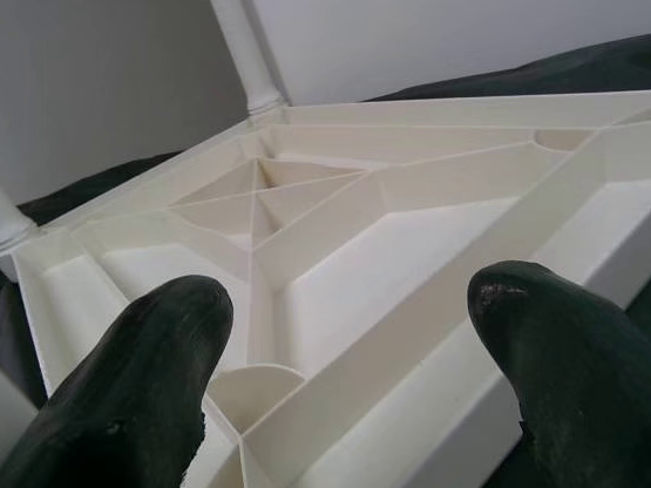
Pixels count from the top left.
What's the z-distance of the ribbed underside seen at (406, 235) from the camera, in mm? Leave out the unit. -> 246
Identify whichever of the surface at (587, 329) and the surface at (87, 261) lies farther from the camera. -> surface at (87, 261)
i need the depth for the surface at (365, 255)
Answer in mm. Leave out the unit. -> 249
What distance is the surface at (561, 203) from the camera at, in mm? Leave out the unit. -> 184
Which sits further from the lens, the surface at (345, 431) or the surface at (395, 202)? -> surface at (395, 202)
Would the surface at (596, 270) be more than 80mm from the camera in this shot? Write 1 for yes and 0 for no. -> 1
